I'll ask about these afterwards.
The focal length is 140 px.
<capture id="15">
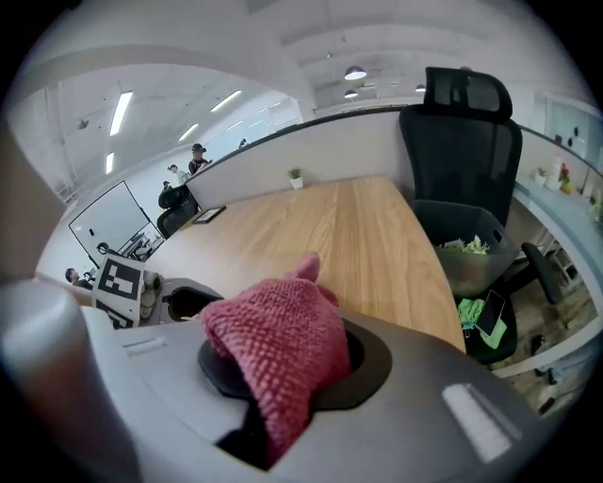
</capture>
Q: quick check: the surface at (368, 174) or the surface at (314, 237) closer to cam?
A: the surface at (314, 237)
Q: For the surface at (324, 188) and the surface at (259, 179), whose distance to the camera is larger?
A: the surface at (259, 179)
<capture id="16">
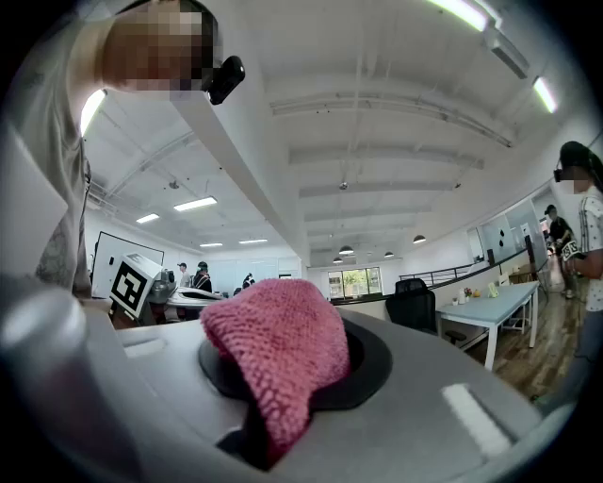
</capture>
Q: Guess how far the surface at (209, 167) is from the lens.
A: 262.8 cm
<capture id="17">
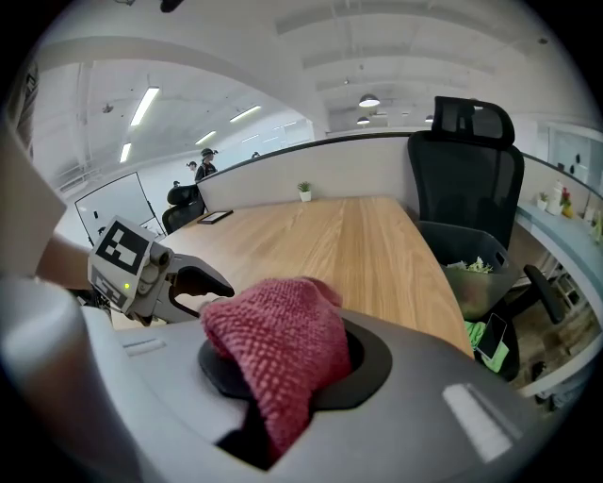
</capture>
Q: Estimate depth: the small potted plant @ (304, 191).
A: 64.6 cm
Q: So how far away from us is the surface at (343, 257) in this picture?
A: 27.4 cm
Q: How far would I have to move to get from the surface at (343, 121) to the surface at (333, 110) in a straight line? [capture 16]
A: 45.6 cm
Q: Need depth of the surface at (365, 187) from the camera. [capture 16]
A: 382.9 cm
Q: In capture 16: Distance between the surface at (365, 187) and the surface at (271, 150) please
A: 313.8 cm
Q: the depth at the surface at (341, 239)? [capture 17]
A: 33.3 cm
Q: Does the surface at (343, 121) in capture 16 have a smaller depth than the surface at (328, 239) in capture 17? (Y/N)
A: N
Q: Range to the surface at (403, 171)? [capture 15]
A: 48.4 cm
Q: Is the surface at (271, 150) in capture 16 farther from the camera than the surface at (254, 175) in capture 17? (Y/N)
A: Y
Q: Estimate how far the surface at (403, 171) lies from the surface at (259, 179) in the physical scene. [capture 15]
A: 67.4 cm
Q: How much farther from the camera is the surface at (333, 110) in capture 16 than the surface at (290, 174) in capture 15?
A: 103.5 cm
